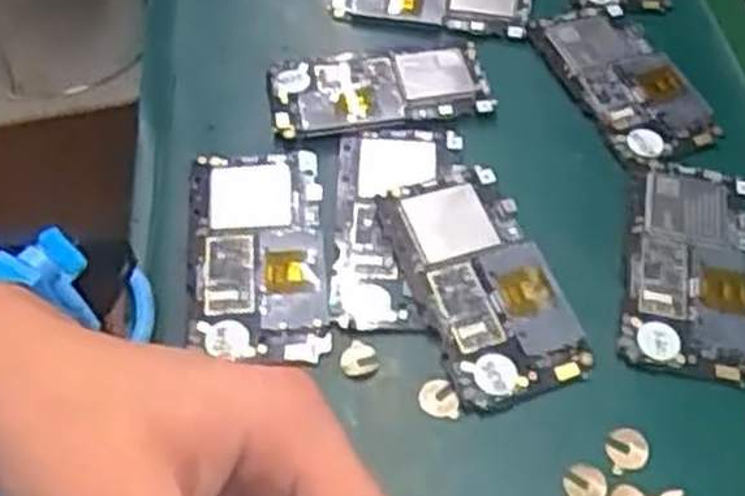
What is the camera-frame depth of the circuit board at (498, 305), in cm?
48.7
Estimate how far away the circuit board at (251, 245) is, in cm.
49.9
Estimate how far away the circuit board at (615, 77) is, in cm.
59.4
